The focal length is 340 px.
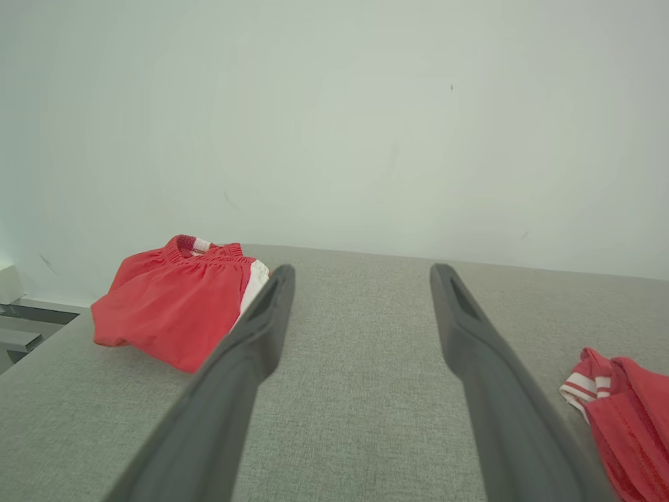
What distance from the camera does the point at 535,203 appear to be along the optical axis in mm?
602

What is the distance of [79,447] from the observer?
8.94 inches

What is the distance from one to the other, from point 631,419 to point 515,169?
48.1 cm

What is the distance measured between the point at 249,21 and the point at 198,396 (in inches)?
26.18

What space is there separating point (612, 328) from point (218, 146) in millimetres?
668

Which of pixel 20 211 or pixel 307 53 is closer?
pixel 307 53

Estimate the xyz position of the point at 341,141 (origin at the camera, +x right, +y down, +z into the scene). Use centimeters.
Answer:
(1.3, -19.9, 62.0)

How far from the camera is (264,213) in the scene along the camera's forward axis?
2.264 ft

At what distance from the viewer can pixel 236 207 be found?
69.5cm

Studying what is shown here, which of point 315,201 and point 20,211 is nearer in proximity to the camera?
point 315,201

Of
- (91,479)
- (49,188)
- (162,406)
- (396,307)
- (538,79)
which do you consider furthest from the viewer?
(49,188)

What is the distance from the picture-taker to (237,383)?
0.072 m

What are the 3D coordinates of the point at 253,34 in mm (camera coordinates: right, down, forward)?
(-135, -363, 583)

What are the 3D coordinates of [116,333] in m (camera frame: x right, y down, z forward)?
(-0.166, 0.063, 0.263)

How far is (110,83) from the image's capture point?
649 mm

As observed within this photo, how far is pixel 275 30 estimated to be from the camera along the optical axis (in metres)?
0.575

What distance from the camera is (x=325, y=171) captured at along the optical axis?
64.2 centimetres

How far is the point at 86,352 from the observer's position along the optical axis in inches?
12.41

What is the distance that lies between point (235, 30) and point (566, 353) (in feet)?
2.198

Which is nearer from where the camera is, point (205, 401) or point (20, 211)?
point (205, 401)

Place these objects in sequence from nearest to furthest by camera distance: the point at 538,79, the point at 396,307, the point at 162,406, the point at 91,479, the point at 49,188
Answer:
the point at 91,479 < the point at 162,406 < the point at 396,307 < the point at 538,79 < the point at 49,188

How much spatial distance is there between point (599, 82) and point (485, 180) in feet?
0.765

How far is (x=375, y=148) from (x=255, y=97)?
0.754 ft
